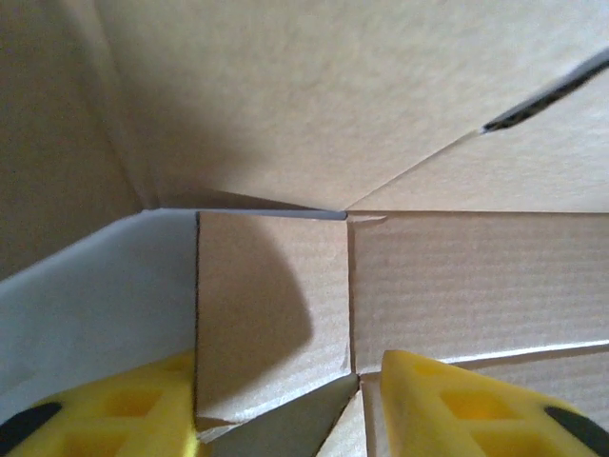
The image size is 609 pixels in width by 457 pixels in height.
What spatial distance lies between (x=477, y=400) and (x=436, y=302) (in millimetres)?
46

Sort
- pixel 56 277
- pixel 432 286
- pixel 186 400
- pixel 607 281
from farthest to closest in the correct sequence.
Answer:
pixel 607 281 → pixel 432 286 → pixel 56 277 → pixel 186 400

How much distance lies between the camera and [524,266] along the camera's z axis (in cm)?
12.6

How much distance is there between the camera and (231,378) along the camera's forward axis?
7.9 centimetres

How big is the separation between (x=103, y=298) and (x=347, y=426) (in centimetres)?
7.4

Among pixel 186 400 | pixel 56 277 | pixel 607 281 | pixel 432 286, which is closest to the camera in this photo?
pixel 186 400

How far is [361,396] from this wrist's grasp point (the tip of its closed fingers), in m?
0.02

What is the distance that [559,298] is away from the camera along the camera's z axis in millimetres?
129

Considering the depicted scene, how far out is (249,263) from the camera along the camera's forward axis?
0.09 m

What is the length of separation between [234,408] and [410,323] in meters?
0.06

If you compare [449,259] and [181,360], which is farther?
[449,259]

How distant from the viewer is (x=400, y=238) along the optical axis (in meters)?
0.11

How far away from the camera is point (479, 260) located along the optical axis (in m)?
0.12

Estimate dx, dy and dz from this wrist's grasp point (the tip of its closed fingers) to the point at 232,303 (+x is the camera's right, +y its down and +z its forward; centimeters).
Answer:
(-1.5, -1.9, -1.2)

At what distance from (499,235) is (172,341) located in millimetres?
107

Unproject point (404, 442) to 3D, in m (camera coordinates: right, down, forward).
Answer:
(0.021, 0.041, 0.073)

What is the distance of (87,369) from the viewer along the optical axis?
3.61 inches

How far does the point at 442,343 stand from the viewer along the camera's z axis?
0.373ft

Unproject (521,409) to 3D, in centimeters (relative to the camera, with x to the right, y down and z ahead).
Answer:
(3.8, 3.0, 6.3)

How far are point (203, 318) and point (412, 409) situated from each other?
4.4cm

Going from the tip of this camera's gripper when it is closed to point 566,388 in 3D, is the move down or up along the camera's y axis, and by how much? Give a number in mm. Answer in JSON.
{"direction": "down", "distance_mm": 19}

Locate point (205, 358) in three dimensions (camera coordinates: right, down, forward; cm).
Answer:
(-1.9, 2.6, 7.6)

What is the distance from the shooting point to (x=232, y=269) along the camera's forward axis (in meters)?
0.08

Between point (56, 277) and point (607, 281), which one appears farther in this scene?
point (607, 281)

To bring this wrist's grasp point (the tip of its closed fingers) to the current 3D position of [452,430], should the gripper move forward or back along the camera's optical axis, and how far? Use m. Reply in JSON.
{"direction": "back", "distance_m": 0.036}

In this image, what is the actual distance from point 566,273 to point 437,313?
5.6 cm

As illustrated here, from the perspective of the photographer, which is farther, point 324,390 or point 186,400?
point 324,390
